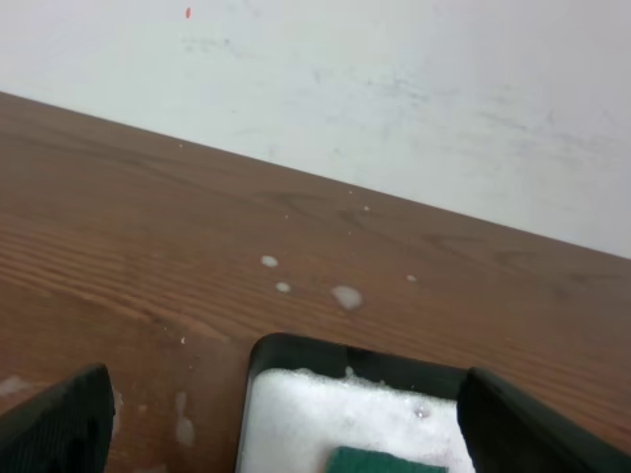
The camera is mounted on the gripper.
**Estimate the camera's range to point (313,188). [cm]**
Around 55.6cm.

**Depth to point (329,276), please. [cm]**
Around 41.0cm.

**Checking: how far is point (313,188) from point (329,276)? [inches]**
approx 7.0in

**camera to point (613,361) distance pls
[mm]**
Maybe 426mm.

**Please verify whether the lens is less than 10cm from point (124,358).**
nope

